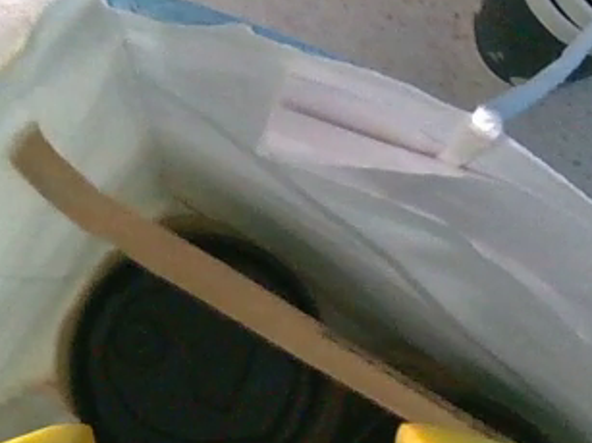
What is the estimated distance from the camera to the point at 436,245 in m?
0.183

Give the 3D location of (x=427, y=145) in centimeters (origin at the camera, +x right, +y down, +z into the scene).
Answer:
(2.2, -1.3, 13.0)

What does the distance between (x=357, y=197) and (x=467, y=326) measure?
6.5 cm

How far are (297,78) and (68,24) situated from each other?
0.040 metres

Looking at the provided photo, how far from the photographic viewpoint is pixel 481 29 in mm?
379

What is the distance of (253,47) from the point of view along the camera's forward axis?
12.5 centimetres

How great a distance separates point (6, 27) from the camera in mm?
379

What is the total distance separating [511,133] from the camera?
0.402m

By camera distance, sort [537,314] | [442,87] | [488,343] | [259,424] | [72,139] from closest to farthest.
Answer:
[72,139] → [537,314] → [488,343] → [259,424] → [442,87]

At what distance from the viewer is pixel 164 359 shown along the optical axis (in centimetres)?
24.5

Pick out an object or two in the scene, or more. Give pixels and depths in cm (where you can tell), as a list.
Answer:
- open paper bag [0, 234]: 14.7 cm
- takeout coffee [189, 378]: 24.6 cm
- thin wooden stick [232, 291]

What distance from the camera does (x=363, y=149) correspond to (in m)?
0.135

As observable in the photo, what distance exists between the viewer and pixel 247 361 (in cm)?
24.9

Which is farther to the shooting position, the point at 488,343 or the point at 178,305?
the point at 178,305

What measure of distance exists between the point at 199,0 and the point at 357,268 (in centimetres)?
20.9

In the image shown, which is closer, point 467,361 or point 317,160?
point 317,160

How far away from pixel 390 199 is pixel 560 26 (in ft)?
0.553

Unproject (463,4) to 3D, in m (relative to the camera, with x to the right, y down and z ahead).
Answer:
(0.090, -0.117, 0.408)
